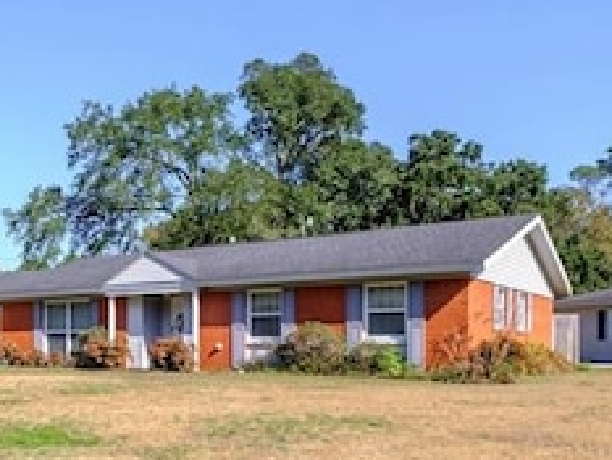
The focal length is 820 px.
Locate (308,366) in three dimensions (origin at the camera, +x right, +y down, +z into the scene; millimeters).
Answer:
(39, 3695, 22089)

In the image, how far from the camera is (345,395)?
1534cm

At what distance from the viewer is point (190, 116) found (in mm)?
46439

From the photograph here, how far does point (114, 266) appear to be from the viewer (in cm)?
2826

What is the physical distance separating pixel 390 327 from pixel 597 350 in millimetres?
16720

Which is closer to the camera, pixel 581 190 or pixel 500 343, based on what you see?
pixel 500 343

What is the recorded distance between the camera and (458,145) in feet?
143

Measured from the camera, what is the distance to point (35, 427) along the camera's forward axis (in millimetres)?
10258

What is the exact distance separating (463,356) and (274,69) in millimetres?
32857

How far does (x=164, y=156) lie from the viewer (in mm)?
45848

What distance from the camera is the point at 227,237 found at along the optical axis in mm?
43263

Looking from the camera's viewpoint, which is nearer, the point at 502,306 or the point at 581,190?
the point at 502,306

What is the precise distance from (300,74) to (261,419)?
135 feet

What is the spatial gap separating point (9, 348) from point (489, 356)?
16.4 meters

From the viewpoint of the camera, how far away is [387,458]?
834 centimetres

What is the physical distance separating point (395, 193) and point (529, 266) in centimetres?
1870

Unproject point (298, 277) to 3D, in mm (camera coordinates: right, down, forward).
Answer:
(-277, 1374, 23360)

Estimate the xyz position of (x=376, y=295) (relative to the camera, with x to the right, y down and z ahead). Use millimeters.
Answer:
(1867, 1859, 22998)

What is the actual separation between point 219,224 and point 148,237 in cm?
483

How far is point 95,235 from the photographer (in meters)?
46.5
